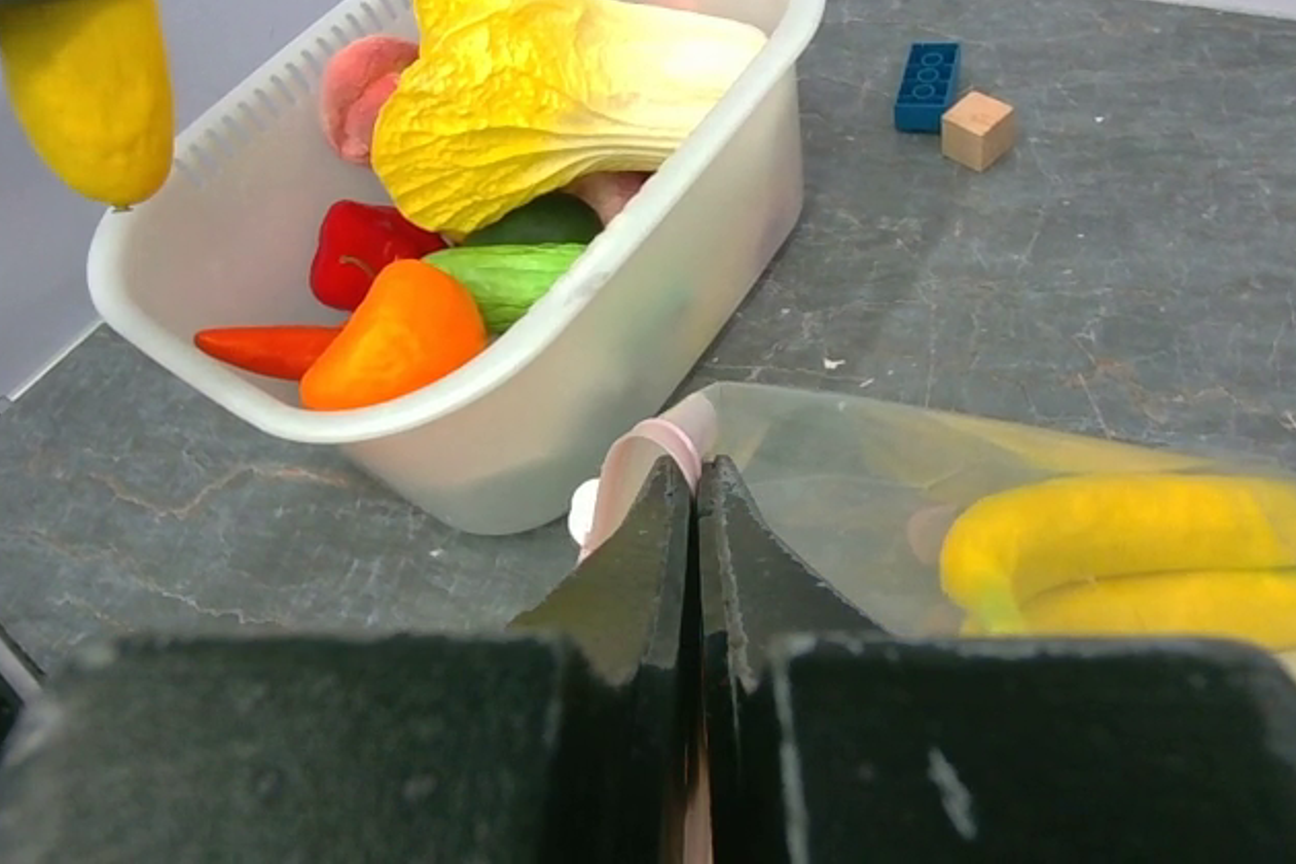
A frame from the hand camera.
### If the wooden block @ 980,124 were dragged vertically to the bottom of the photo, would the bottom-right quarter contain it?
yes

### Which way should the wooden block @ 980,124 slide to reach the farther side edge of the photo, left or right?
left

